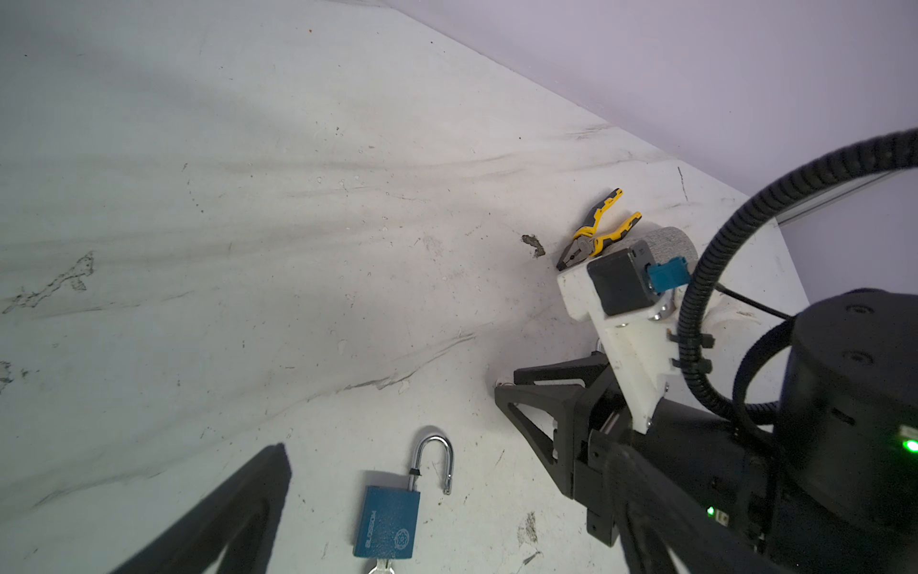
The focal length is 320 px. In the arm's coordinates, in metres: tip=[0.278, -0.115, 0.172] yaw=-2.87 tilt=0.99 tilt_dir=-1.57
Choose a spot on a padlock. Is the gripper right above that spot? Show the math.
Padlock: at (390, 505)
Spot straight below the gripper: (360, 464)
Offset right in the picture ≈ 0.019 m
Offset up in the picture ≈ -0.021 m
Picture right, in the arm's axes = (cos(yaw), sin(yaw)) = (cos(-2.87), sin(-2.87)) = (-0.963, -0.268)
Picture up, in the arm's axes = (-sin(yaw), cos(yaw)) = (0.268, -0.963)
Move = offset right × picture right + offset up × picture up = 0.019 × (-0.963, -0.268) + (-0.021) × (0.268, -0.963) = (-0.024, 0.015) m
Target = tip + move = (0.278, -0.115) + (-0.024, 0.015) = (0.254, -0.100) m
Length of the move = √((-0.024)² + 0.015²) = 0.028 m
Lined up (within 0.02 m)? 0.028 ≥ 0.02, so no
